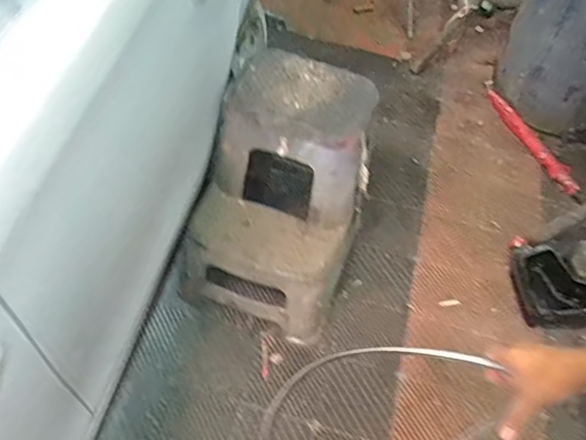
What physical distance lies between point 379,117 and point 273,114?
33.41 inches

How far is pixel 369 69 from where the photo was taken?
6.774ft

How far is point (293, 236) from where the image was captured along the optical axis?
135.9 cm

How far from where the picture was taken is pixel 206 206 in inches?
52.89

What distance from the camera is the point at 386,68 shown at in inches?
81.73

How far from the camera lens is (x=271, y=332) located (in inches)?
59.06

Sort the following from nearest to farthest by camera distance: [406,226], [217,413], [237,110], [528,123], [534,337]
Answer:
[237,110]
[217,413]
[534,337]
[406,226]
[528,123]

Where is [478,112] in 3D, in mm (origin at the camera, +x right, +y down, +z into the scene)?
(694, -400, 1994)

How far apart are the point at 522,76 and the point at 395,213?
2.307 feet

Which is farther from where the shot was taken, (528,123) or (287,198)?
(528,123)

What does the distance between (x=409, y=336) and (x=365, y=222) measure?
0.37 m

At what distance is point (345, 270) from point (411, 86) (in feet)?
2.82

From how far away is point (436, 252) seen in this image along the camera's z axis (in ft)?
5.56

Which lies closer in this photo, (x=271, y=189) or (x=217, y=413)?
(x=217, y=413)

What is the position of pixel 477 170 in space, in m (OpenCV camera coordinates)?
(0.641, -0.171, 1.859)

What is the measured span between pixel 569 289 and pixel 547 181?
414 millimetres

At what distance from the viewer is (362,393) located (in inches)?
56.13

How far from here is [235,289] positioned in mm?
1395

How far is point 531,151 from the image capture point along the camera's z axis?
1.87 meters

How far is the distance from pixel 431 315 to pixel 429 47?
1157mm

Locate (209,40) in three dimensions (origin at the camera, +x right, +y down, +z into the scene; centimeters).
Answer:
(-16.8, -36.1, 106.9)

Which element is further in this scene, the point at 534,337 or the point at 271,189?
the point at 271,189

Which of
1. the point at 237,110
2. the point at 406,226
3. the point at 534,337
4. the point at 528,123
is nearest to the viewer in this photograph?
the point at 237,110
